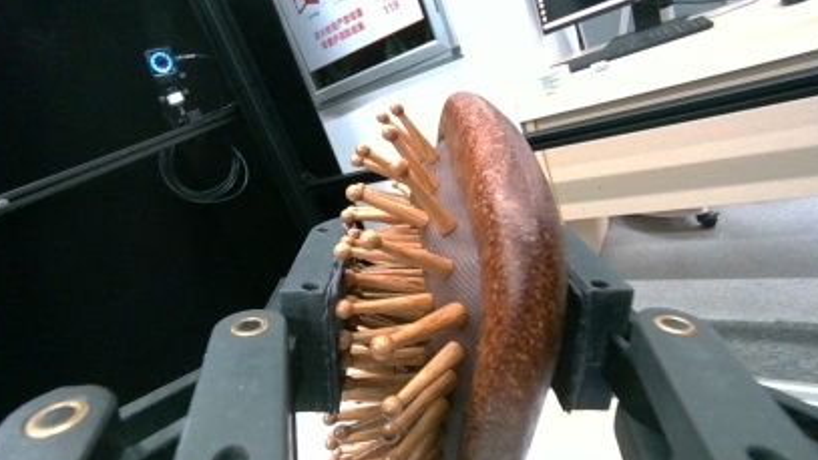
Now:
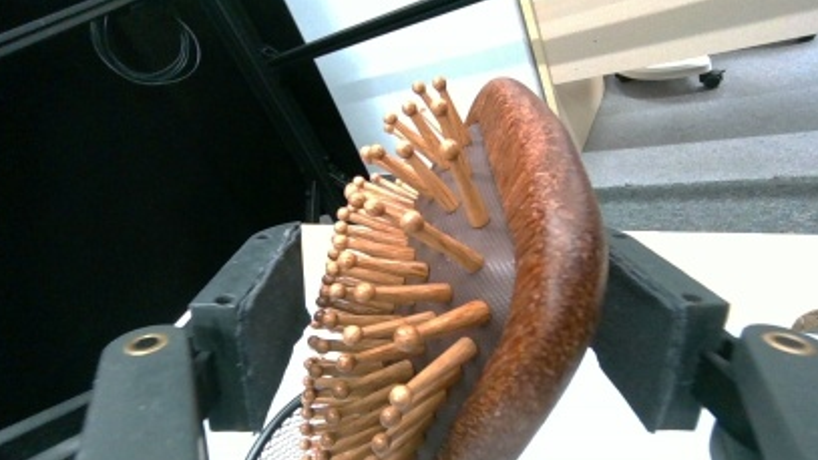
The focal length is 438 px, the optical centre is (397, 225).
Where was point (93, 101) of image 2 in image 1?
[150, 215]
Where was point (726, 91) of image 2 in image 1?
[722, 232]
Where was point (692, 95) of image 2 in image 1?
[691, 233]
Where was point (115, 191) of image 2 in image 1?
[154, 298]
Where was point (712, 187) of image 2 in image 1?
[718, 326]
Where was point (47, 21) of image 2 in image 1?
[128, 151]
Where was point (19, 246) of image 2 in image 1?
[60, 348]
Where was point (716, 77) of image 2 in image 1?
[712, 218]
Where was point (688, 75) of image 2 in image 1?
[686, 214]
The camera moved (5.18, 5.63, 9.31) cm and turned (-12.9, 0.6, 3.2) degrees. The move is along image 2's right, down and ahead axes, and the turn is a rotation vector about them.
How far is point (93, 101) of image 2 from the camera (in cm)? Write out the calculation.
Same point in image 1: (150, 215)
Lens distortion: small
Without the rotation = (150, 215) rotated by (12.9, -0.6, -3.2) degrees = (134, 128)
Disparity in x = 134 - 93 = 41 px
Pixels from centre = 134 - 397 = -263 px
Depth = (focal length · move right - pixels from centre · move ahead) / disparity = (438 · 5.18 - (-263) · 9.31) / 41 = (2268.84 - (-2448.53)) / 41 = 4717.37 / 41 = 115.1 cm
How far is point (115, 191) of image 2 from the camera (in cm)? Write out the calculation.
Same point in image 1: (154, 298)
Lens distortion: small
Without the rotation = (154, 298) rotated by (12.9, -0.6, -3.2) degrees = (153, 212)
Disparity in x = 153 - 115 = 38 px
Pixels from centre = 153 - 397 = -244 px
Depth = (focal length · move right - pixels from centre · move ahead) / disparity = (438 · 5.18 - (-244) · 9.31) / 38 = (2268.84 - (-2271.64)) / 38 = 4540.48 / 38 = 119.5 cm
